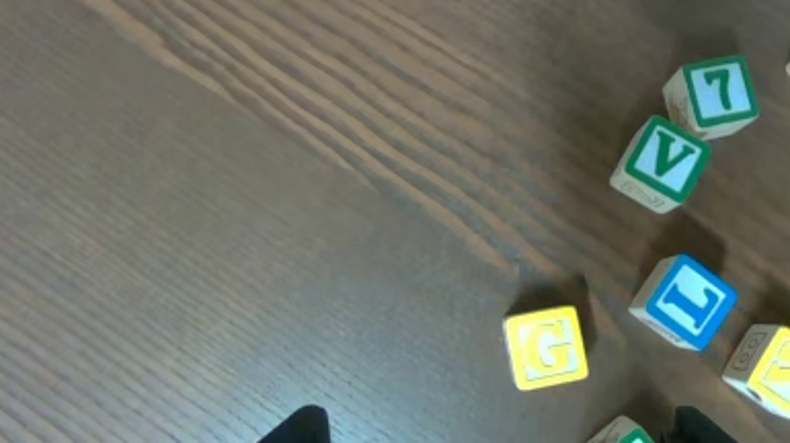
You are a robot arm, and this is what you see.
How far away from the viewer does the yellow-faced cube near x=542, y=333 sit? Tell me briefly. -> 10.9 inches.
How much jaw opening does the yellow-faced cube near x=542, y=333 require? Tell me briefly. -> Just about 1.2 inches.
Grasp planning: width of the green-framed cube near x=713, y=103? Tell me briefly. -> The green-framed cube near x=713, y=103: about 1.5 inches.
